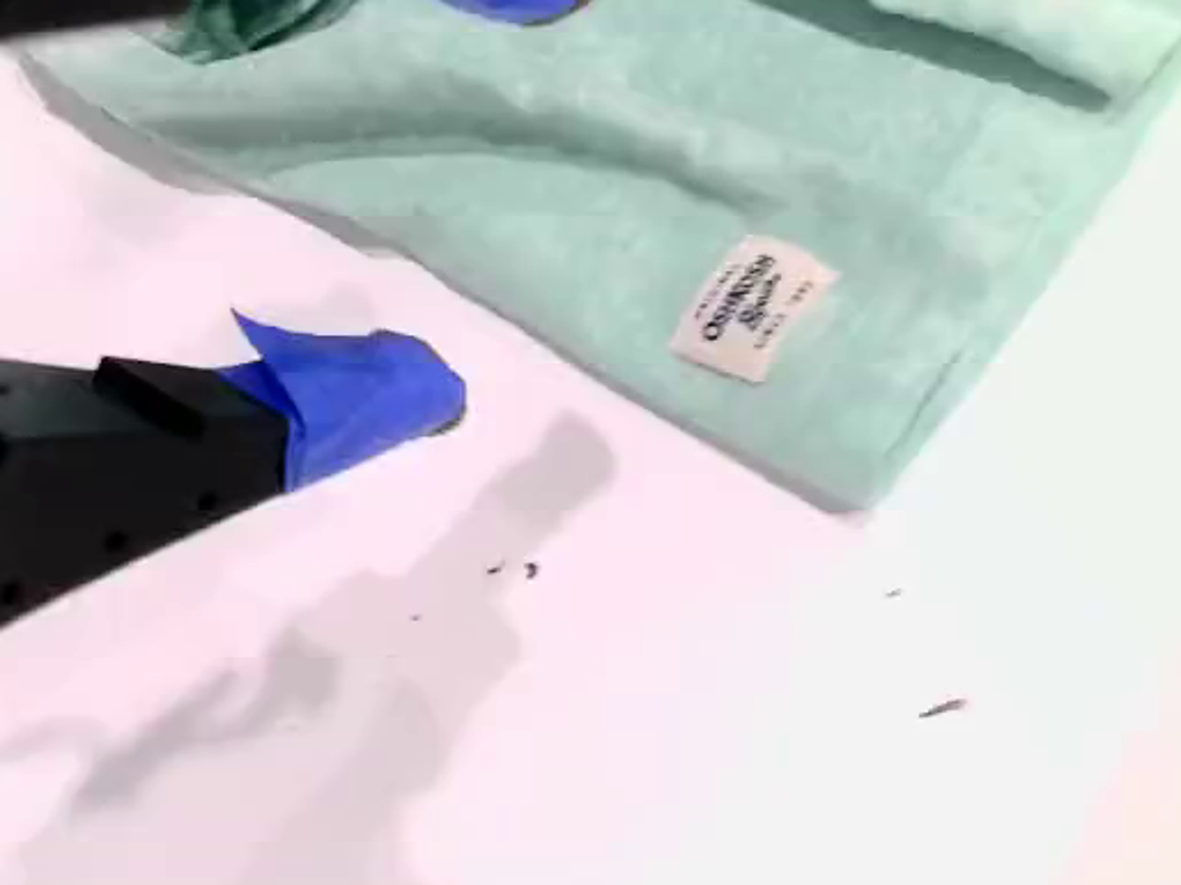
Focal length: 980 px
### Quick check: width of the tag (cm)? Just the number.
1.8

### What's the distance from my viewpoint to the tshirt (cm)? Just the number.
18.7

